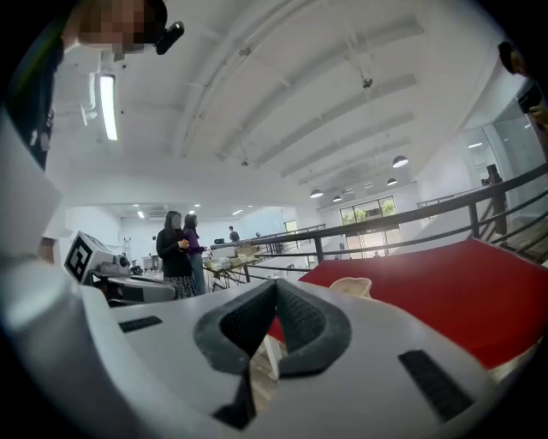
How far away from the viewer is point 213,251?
85.00 inches

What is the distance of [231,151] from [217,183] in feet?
4.139

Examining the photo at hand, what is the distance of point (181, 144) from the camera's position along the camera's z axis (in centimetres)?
260.3

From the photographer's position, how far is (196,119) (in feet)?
6.742

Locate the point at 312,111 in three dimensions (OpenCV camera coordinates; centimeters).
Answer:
(102.4, -284.1, 288.1)

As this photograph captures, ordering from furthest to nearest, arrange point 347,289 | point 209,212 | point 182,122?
1. point 209,212
2. point 182,122
3. point 347,289

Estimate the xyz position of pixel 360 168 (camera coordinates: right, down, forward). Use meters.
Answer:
(4.256, -2.370, 5.522)

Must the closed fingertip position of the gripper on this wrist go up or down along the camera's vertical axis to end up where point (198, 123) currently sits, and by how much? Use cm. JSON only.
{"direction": "up", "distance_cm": 203.3}

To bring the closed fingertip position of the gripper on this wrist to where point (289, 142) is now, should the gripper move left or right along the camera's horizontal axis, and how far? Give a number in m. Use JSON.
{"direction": "right", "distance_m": 0.514}

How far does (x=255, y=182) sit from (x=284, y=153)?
165.6 cm

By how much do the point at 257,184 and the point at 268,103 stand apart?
3.224 metres

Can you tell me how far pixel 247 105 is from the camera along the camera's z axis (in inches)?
92.64

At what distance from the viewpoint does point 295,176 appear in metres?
6.247

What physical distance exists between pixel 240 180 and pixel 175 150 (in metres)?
2.453

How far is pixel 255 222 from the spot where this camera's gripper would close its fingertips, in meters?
6.151

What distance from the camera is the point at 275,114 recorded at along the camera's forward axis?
2.832 m

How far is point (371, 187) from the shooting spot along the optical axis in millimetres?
5702

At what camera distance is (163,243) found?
1.371 meters

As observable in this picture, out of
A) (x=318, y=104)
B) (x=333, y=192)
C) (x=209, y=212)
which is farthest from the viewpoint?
(x=333, y=192)

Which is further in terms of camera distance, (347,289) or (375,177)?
(375,177)

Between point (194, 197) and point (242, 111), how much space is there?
2.943m

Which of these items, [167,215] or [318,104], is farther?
[318,104]

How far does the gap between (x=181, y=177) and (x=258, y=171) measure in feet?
9.618

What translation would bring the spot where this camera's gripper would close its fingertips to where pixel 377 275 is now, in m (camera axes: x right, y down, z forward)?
(0.574, 0.276, 0.458)

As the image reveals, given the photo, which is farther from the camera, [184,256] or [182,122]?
[182,122]

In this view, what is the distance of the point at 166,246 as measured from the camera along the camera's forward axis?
1391 millimetres

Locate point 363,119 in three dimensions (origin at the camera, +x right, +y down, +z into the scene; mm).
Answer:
(2790, -3028, 2999)
